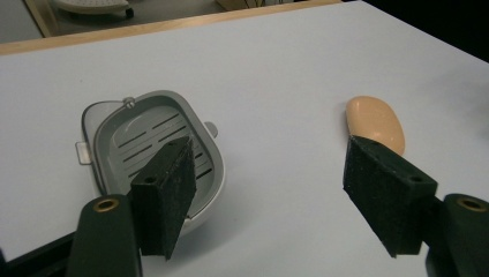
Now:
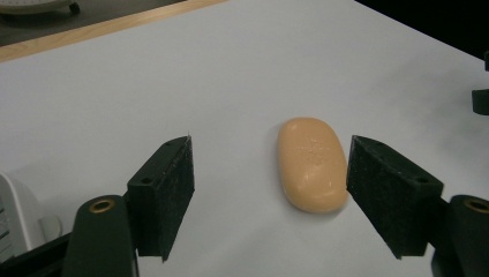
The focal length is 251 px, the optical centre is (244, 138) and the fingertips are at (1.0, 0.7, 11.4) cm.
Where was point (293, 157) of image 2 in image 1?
[361, 121]
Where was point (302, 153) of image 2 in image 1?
[369, 118]
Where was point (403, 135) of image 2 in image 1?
[447, 123]
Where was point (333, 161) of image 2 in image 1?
[393, 125]
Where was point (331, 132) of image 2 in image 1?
[389, 108]
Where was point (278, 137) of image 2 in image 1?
[346, 110]
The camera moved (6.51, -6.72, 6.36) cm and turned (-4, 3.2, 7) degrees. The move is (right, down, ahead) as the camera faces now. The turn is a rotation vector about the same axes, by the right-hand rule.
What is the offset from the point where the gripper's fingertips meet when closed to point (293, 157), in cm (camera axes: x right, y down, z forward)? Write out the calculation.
Same point in image 1: (361, 121)
Lens distortion: small
With the camera's turn undone = (361, 121) rotated by (4, -3.2, -7) degrees = (341, 91)
Shift in y = 91 - 157 = -66 px
Pixels from centre = 91 - 138 = -47 px
Depth = (focal length · move down - pixels from centre · move ahead) / shift = (251 · (-6.72) - (-47) · 6.36) / (-66) = (-1686.72 - (-298.92)) / (-66) = -1387.8 / (-66) = 21.0 cm
Right of the camera = (x - centre x) · depth / focal length = (293 - 244) · 21.0 / 251 = 4.1 cm
Down from the camera = (y - centre y) · depth / focal length = (157 - 138) · 21.0 / 251 = 1.6 cm
From the fingertips = (right, down, depth) - fingertips = (4.1, 1.6, 21.0) - (1.0, 0.7, 11.4) = (3.1, 0.9, 9.6) cm
Would closing now pinch that exact spot? no
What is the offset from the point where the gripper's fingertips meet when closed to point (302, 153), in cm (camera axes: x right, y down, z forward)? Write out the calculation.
Same point in image 1: (369, 118)
Lens distortion: small
With the camera's turn undone = (369, 118) rotated by (4, -3.2, -7) degrees = (349, 87)
Shift in y = 87 - 153 = -66 px
Pixels from centre = 87 - 138 = -51 px
Depth = (focal length · move down - pixels from centre · move ahead) / shift = (251 · (-6.72) - (-51) · 6.36) / (-66) = (-1686.72 - (-324.36)) / (-66) = -1362.36 / (-66) = 20.6 cm
Right of the camera = (x - centre x) · depth / focal length = (302 - 244) · 20.6 / 251 = 4.8 cm
Down from the camera = (y - centre y) · depth / focal length = (153 - 138) · 20.6 / 251 = 1.2 cm
From the fingertips = (right, down, depth) - fingertips = (4.8, 1.2, 20.6) - (1.0, 0.7, 11.4) = (3.8, 0.5, 9.2) cm
Would closing now pinch that exact spot? no
